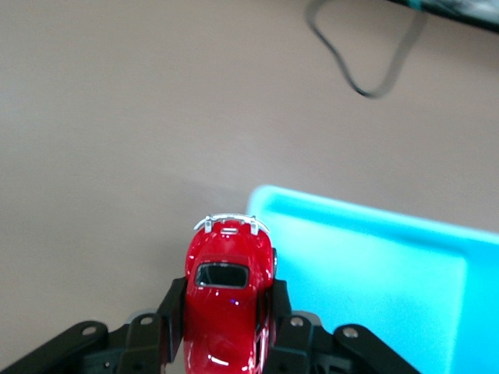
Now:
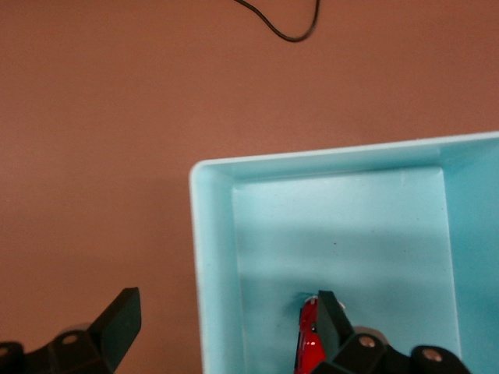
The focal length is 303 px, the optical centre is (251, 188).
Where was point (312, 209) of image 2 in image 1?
[337, 256]
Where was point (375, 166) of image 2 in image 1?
[410, 234]
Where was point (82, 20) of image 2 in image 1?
out of view
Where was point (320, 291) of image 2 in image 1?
on the gripper
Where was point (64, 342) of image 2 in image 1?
on the gripper
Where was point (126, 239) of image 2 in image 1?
[137, 233]
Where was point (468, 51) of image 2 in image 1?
out of view
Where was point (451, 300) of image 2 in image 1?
out of view
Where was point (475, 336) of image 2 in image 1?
out of view
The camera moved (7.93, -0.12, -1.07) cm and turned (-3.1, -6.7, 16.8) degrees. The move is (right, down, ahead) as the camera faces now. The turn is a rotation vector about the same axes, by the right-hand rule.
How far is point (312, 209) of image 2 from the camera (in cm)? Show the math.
In image 1: (337, 256)
Lens distortion: small
Corrected for the turn = (337, 256) rotated by (3.1, 6.7, -16.8) degrees = (390, 208)
Shift in x = 390 - 312 = 78 px
Pixels from centre = 390 - 251 = 139 px
Depth = (focal length * move right - pixels from centre * move ahead) / shift = (303 * 7.93 - 139 * (-1.07)) / 78 = (2402.79 - (-148.73)) / 78 = 2551.52 / 78 = 32.7 cm
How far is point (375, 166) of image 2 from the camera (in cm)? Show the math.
In image 1: (410, 234)
Lens distortion: small
Corrected for the turn = (410, 234) rotated by (3.1, 6.7, -16.8) degrees = (462, 164)
Shift in x = 462 - 375 = 87 px
Pixels from centre = 462 - 251 = 211 px
Depth = (focal length * move right - pixels from centre * move ahead) / shift = (303 * 7.93 - 211 * (-1.07)) / 87 = (2402.79 - (-225.77)) / 87 = 2628.56 / 87 = 30.2 cm
